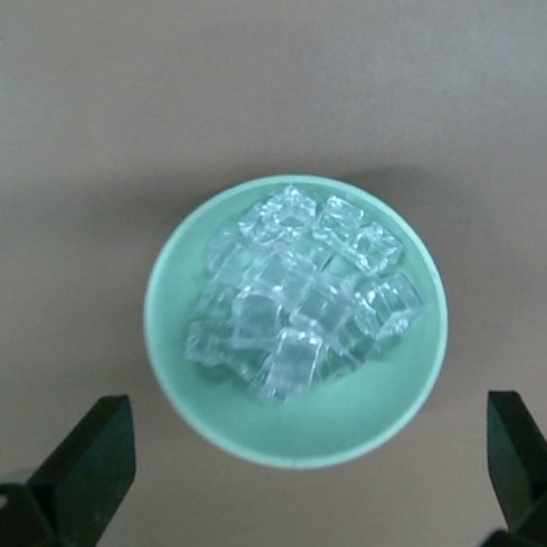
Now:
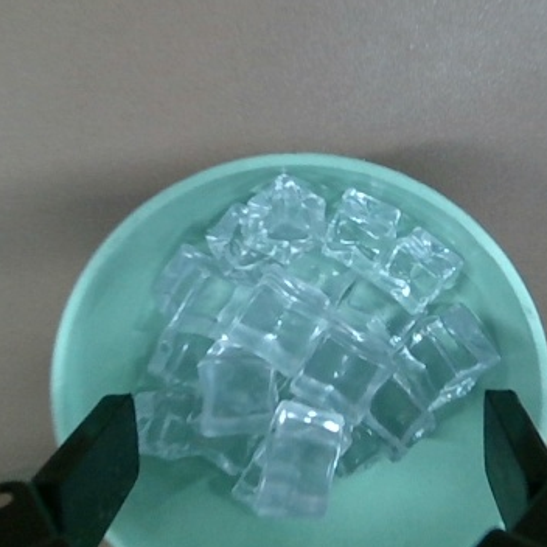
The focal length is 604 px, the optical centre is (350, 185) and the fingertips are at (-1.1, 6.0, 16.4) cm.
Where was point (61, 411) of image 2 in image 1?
[148, 328]
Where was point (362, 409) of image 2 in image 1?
[334, 336]
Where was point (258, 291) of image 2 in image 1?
[271, 258]
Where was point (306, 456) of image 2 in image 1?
[298, 359]
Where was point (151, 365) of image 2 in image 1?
[199, 305]
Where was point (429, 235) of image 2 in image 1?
[382, 227]
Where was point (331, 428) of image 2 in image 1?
[313, 342]
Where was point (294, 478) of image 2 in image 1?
[289, 374]
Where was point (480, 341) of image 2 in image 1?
[412, 297]
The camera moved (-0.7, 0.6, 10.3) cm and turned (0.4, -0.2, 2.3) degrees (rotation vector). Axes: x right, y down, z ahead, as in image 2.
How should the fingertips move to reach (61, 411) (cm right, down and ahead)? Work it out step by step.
Match in image 1: (148, 328)
Lens distortion: small
Without the rotation = (148, 328) rotated by (-0.4, 0.2, -2.3) degrees = (156, 340)
Disparity in x = 156 − 61 = 95 px
Pixels from centre = 156 − 350 = -194 px
Depth = (focal length × move right − pixels from centre × move ahead) ÷ disparity = (604 × (-0.7) − (-194) × 10.3) ÷ 95 = (-422.8 − (-1998.2)) ÷ 95 = 1575.4 ÷ 95 = 16.6 cm
Right of the camera = (x − centre x) × depth ÷ focal length = (61 − 350) × 16.6 ÷ 604 = -7.9 cm
Down from the camera = (y − centre y) × depth ÷ focal length = (411 − 185) × 16.6 ÷ 604 = 6.2 cm
From the fingertips = (right, down, depth) − fingertips = (-7.9, 6.2, 16.6) − (-1.1, 6.0, 16.4) = (-6.8, 0.2, 0.2) cm
If I closed now, would that point be between the fingertips? no
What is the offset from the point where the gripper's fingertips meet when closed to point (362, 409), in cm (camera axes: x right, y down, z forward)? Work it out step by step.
Match in image 1: (334, 336)
Lens distortion: small
Without the rotation = (334, 336) rotated by (-0.4, 0.2, -2.3) degrees = (342, 341)
Disparity in y = 341 − 409 = -68 px
Pixels from centre = 341 − 185 = 156 px
Depth = (focal length × move down − pixels from centre × move ahead) ÷ disparity = (604 × 0.6 − 156 × 10.3) ÷ (-68) = (362.4 − 1606.8) ÷ (-68) = -1244.4 ÷ (-68) = 18.3 cm
Right of the camera = (x − centre x) × depth ÷ focal length = (362 − 350) × 18.3 ÷ 604 = 0.4 cm
Down from the camera = (y − centre y) × depth ÷ focal length = (409 − 185) × 18.3 ÷ 604 = 6.8 cm
From the fingertips = (right, down, depth) − fingertips = (0.4, 6.8, 18.3) − (-1.1, 6.0, 16.4) = (1.5, 0.8, 1.9) cm
If I closed now, would that point be between the fingertips? no
